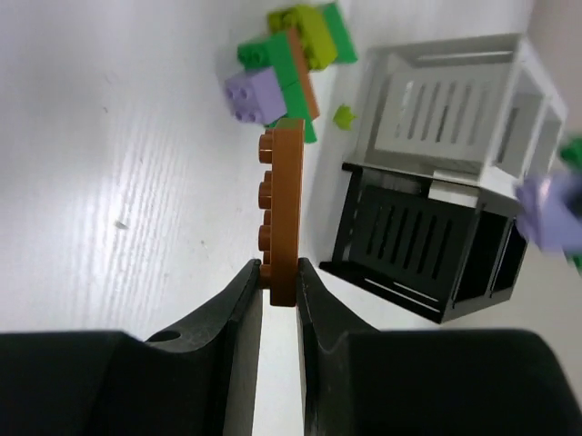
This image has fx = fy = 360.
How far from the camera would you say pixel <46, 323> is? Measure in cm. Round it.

21

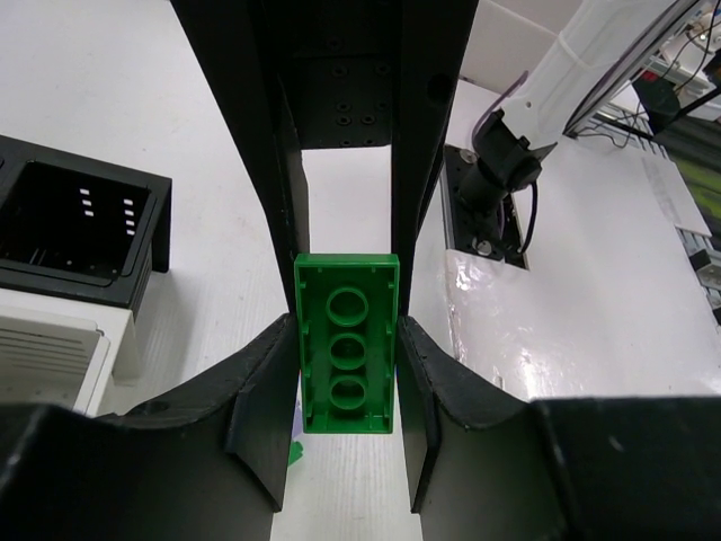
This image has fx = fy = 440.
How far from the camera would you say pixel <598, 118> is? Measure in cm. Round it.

91

